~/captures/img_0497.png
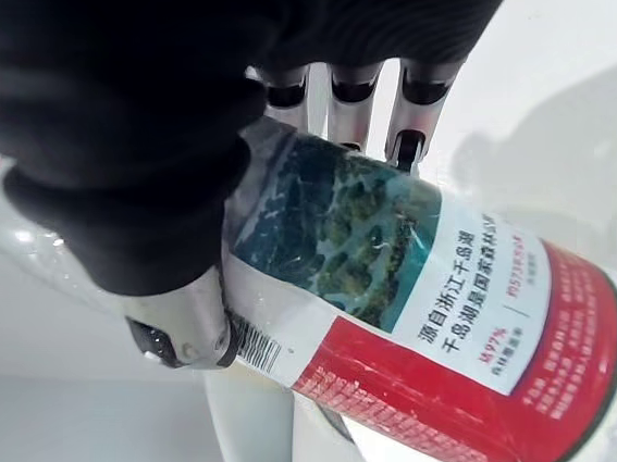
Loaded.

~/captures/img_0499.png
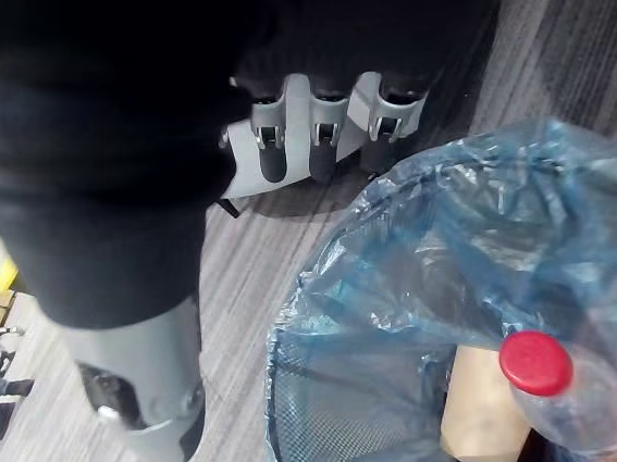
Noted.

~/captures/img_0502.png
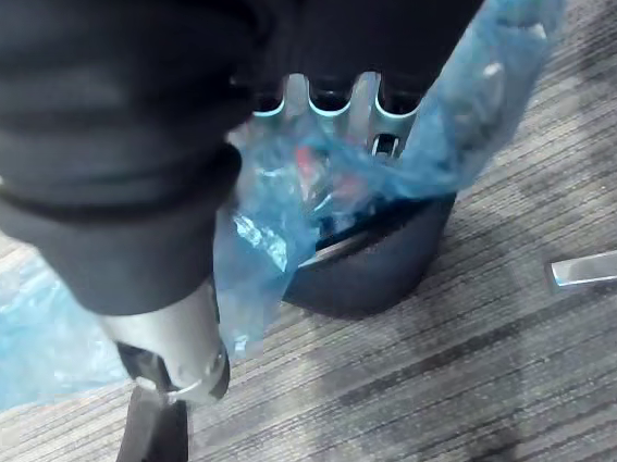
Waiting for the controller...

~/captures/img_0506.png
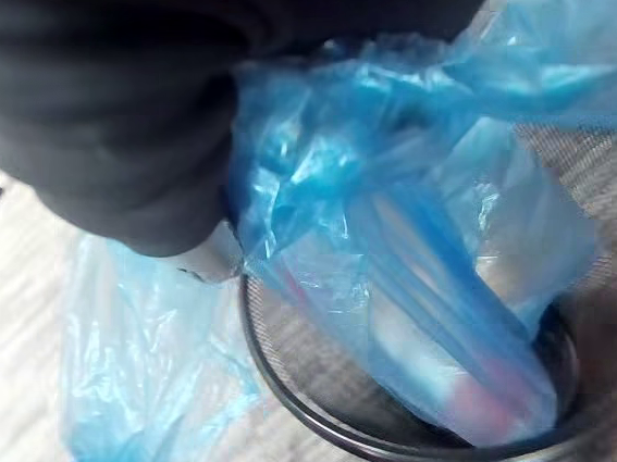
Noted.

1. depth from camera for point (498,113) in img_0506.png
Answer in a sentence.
That's 9.5 cm.
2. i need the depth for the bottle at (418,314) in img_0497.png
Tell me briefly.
Depth: 7.3 cm.
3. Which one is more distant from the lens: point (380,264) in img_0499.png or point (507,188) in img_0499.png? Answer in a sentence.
The more distant is point (380,264) in img_0499.png.
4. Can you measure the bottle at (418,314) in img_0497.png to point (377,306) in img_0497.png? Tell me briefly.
Best guess: 0.9 cm.
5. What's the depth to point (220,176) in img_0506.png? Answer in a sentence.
Point (220,176) in img_0506.png sits about 9.9 cm away.
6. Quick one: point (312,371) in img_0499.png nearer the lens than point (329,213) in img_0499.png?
yep
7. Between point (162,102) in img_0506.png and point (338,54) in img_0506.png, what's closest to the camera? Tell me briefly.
point (162,102) in img_0506.png
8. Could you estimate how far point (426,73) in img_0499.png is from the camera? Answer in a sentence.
It's about 7.2 cm away.
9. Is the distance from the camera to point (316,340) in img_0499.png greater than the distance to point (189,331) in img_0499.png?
yep
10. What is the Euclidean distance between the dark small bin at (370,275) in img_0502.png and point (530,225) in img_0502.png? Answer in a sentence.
I'd say 20.5 cm.
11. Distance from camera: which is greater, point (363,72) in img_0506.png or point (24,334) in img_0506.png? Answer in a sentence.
The more distant is point (24,334) in img_0506.png.
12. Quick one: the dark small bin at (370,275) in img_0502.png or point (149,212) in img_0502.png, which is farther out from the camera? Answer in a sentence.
The dark small bin at (370,275) in img_0502.png is the more distant one.
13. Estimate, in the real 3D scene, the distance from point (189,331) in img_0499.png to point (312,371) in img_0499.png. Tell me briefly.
Around 18.2 cm, point to point.
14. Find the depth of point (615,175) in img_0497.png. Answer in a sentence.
It's roughly 14.0 cm from the lens.
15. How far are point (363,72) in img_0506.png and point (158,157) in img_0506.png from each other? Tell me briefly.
About 6.0 cm, straight-line.
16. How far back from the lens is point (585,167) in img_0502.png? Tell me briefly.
Maybe 34.9 cm.
